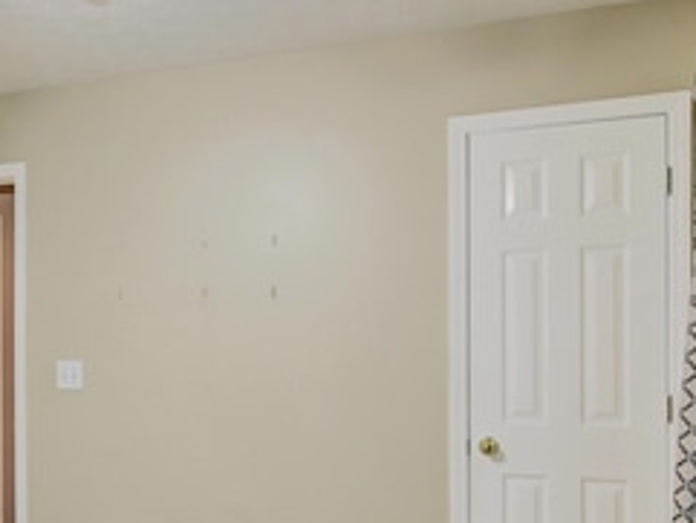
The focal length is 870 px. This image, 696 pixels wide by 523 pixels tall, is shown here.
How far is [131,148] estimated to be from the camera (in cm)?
342

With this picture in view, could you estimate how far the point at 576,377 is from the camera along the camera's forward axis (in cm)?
302

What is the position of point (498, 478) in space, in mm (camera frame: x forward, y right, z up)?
(3037, 483, -733)

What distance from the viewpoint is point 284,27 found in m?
3.09

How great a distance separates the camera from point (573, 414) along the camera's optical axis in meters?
3.01

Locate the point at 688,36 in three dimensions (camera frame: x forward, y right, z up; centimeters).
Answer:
(308, 101, 67)

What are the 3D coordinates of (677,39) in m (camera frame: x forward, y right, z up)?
(3.08, 0.97, 0.67)

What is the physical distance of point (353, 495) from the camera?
123 inches

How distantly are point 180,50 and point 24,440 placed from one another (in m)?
1.67

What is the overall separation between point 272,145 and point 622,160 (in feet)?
3.79

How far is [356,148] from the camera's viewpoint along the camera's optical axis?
10.6ft

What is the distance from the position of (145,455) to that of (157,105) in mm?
1370

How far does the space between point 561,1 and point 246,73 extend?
3.52ft

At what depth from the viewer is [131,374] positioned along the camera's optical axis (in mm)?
3347

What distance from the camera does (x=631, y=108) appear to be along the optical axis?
10.0 ft

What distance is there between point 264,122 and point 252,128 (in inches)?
1.9

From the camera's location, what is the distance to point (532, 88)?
315cm

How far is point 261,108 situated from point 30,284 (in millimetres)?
1176
